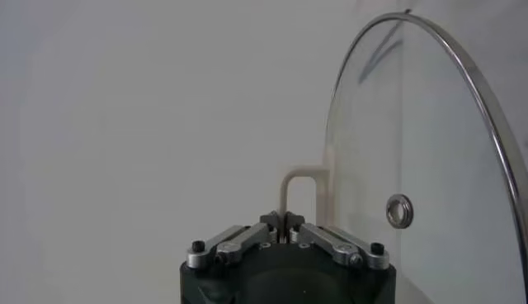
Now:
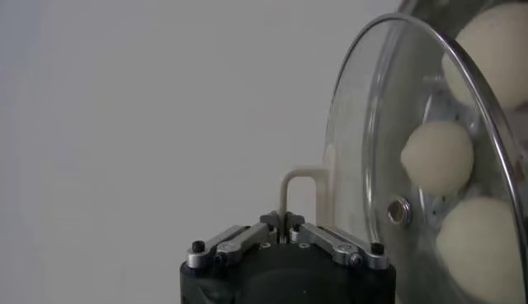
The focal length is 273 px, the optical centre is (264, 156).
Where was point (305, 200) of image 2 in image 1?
[268, 32]
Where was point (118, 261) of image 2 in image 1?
[95, 104]
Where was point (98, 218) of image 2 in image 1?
[72, 65]
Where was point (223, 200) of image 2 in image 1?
[189, 38]
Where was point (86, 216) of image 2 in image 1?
[60, 65]
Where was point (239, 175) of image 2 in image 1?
[204, 14]
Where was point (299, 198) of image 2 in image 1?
[262, 31]
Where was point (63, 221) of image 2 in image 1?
[39, 71]
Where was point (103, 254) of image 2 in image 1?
[80, 99]
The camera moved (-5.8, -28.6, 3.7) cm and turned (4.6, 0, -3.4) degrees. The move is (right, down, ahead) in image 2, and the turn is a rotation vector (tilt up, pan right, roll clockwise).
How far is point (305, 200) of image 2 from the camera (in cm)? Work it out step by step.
Same point in image 1: (268, 32)
Lens distortion: small
With the camera's turn undone = (268, 32) rotated by (-4.6, 0, 3.4) degrees = (274, 58)
Disparity in y = 58 - 200 = -142 px
Pixels from centre = 58 - 156 = -98 px
Depth = (focal length × move down - pixels from centre × move ahead) / disparity = (273 × (-28.6) - (-98) × 3.7) / (-142) = (-7807.8 - (-362.6)) / (-142) = -7445.2 / (-142) = 52.4 cm
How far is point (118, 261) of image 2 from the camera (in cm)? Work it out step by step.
Same point in image 1: (95, 104)
Lens distortion: small
With the camera's turn undone = (95, 104) rotated by (-4.6, 0, 3.4) degrees = (100, 117)
Disparity in y = 117 - 261 = -144 px
Pixels from centre = 117 - 156 = -39 px
Depth = (focal length × move down - pixels from centre × move ahead) / disparity = (273 × (-28.6) - (-39) × 3.7) / (-144) = (-7807.8 - (-144.3)) / (-144) = -7663.5 / (-144) = 53.2 cm
